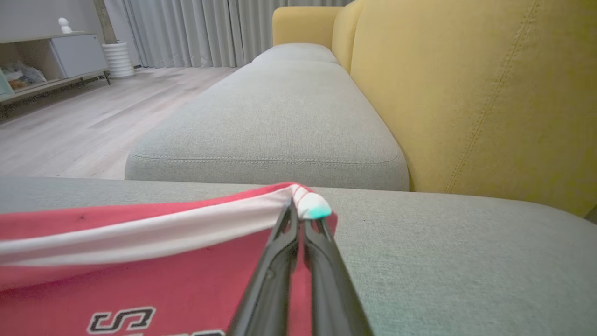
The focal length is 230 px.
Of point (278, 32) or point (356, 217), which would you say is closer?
point (356, 217)

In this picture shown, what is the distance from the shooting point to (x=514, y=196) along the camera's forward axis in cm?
34.2

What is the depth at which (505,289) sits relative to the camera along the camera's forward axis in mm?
161

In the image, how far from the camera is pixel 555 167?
1.029ft

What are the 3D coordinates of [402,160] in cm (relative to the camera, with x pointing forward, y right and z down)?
(43.4, 19.4, -4.9)

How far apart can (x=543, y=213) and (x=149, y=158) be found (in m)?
0.59

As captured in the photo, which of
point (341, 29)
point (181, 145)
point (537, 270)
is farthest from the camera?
point (341, 29)

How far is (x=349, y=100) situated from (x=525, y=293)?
1.882 ft

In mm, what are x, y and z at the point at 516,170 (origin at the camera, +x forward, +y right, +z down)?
(325, 316, -23)

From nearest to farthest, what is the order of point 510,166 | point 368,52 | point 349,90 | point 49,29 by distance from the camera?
1. point 510,166
2. point 349,90
3. point 368,52
4. point 49,29

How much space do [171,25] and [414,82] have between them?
368.7 centimetres

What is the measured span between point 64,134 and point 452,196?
1.97 meters

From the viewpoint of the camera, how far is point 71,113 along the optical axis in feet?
5.40

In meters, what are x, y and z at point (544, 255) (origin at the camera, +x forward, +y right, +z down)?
(0.192, 0.216, 0.060)

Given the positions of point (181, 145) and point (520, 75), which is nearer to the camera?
point (520, 75)

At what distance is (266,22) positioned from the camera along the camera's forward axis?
115.62 inches

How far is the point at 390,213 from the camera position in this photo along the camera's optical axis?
236 mm

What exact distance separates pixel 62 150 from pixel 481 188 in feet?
5.71

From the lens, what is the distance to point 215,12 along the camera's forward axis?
2.88 metres

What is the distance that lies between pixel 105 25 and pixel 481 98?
140.19 inches

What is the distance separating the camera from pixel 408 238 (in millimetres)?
203

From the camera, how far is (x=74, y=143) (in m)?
1.25

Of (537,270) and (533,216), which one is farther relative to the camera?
(533,216)
